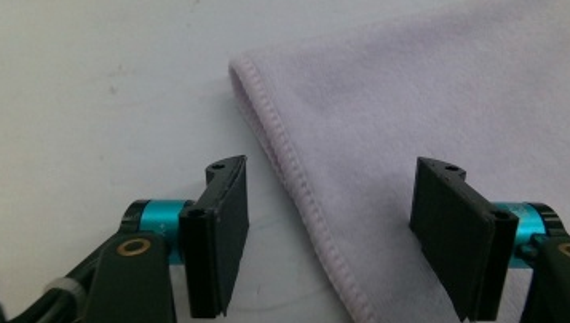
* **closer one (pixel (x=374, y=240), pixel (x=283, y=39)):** pixel (x=374, y=240)
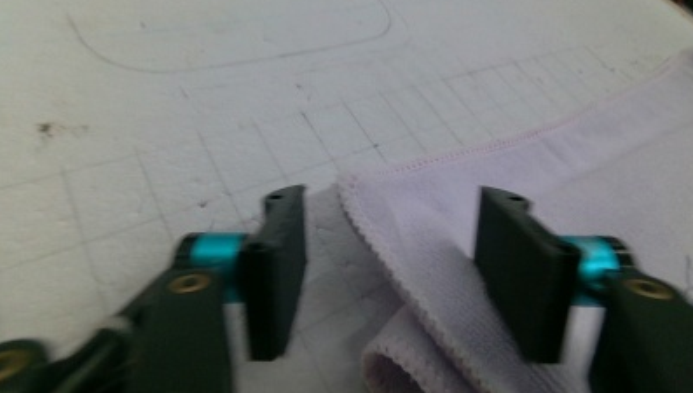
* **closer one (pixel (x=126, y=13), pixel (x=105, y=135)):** pixel (x=105, y=135)
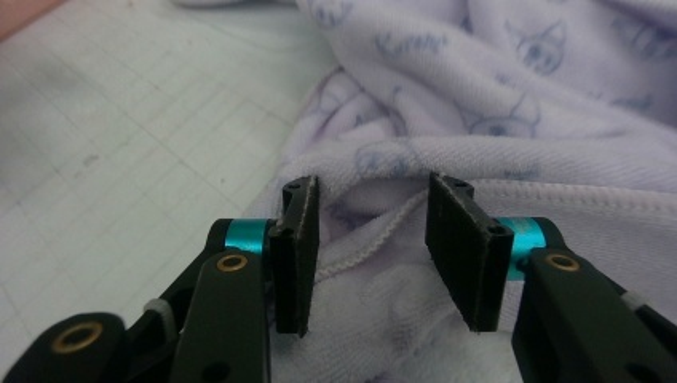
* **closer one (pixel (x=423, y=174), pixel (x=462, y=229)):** pixel (x=462, y=229)
